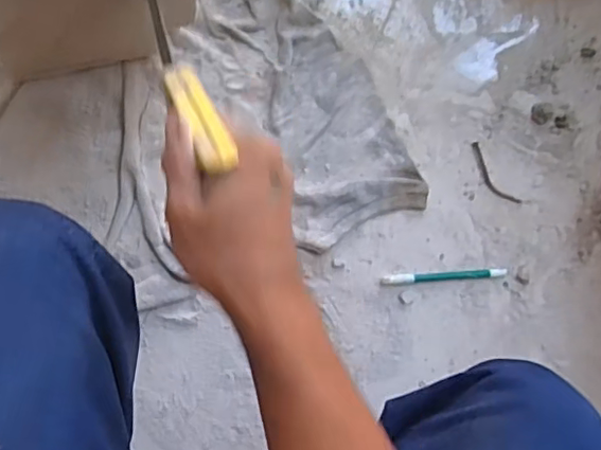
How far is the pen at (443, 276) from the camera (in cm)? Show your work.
Opposite edges: (379, 281), (507, 272)
Real size across the line of sight ~ 14.8 cm
Size in the image = sqrt((507 - 379)**2 + (281 - 272)**2) = 128 px
Focal length ~ 610 px
Distance from the camera = focal length * real size / size in the image = 610 * 14.8 / 128 = 70.5 cm
